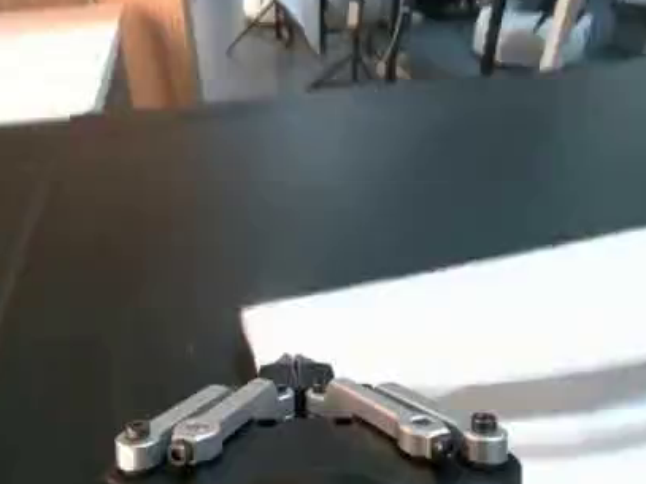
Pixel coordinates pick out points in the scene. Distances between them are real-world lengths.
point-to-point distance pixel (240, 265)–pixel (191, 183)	13.6 cm
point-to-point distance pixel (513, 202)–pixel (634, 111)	25.8 cm
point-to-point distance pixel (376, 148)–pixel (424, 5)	396.1 cm
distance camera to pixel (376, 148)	54.4 cm
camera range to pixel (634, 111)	61.3 cm
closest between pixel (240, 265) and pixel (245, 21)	pixel (240, 265)
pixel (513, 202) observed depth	46.5 cm
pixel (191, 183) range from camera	48.8 cm
